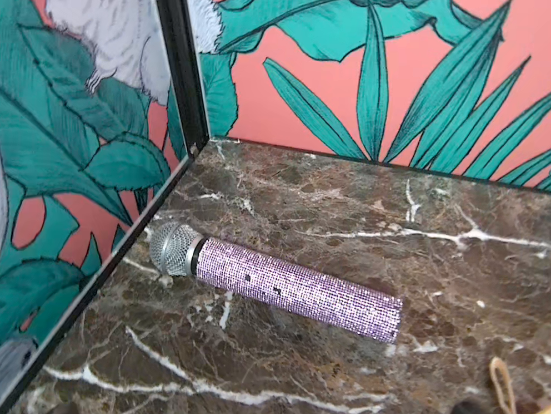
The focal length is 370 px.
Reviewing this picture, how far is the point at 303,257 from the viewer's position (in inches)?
15.28

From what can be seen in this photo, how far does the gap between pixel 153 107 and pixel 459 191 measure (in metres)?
0.40

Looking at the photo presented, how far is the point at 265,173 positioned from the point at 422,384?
283mm

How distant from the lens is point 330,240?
15.91 inches

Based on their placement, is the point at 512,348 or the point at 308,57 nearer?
the point at 512,348

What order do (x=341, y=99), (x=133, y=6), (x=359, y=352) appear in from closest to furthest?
(x=359, y=352), (x=133, y=6), (x=341, y=99)

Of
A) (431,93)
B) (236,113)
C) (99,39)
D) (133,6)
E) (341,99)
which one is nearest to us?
(99,39)

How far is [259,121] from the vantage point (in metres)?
0.56

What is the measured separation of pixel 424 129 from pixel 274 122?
0.20 meters

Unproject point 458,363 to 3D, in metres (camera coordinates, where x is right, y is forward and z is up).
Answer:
(0.146, 0.308, -0.118)

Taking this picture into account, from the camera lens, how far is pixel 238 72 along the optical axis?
523 millimetres

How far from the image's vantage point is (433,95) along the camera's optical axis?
1.556 ft

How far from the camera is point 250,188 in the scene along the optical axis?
0.47 m

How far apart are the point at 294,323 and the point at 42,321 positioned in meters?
0.26

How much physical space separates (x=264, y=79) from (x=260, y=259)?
27.6 cm

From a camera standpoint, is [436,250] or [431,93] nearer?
[436,250]

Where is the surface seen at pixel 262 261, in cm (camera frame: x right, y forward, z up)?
(-1.3, 33.8, -4.6)

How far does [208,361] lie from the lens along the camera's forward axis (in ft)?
1.02

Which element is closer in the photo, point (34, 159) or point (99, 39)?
point (34, 159)

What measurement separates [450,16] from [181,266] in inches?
15.12

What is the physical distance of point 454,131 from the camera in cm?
49.1

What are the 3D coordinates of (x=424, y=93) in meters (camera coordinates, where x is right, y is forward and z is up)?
(0.184, 0.476, 0.132)

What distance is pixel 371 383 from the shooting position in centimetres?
29.8
